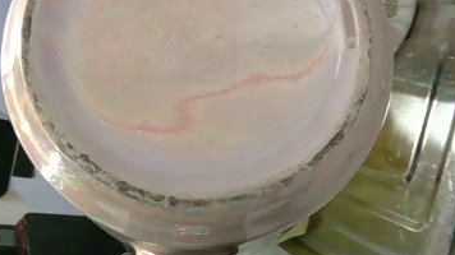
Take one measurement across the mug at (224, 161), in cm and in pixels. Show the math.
Real span ≈ 6.5 cm
Edge pixels: (32, 161), (362, 161)
Span in pixels = 362 − 32 = 330 px
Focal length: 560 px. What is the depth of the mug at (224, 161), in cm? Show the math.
Depth = focal length × real span ÷ span in pixels = 560 × 6.5 ÷ 330 = 11.0 cm
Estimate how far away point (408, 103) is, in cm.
33.5
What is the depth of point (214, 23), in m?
0.112
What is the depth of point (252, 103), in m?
0.109
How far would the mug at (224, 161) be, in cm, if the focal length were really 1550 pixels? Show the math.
Depth = focal length × real span ÷ span in pixels = 1550 × 6.5 ÷ 330 = 30.5 cm
